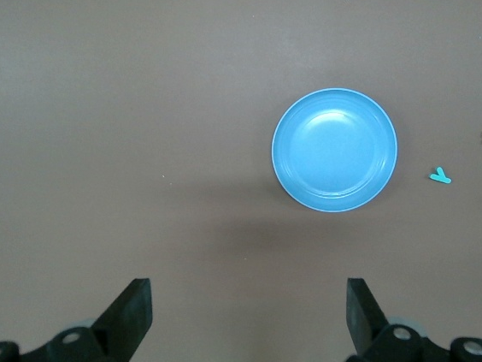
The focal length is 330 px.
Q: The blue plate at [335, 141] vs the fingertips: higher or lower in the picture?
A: Higher
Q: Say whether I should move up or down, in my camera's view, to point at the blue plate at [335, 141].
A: Up
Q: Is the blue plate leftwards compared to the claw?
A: No
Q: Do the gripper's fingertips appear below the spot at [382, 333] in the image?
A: No
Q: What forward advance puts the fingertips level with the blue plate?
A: About 38.2 centimetres
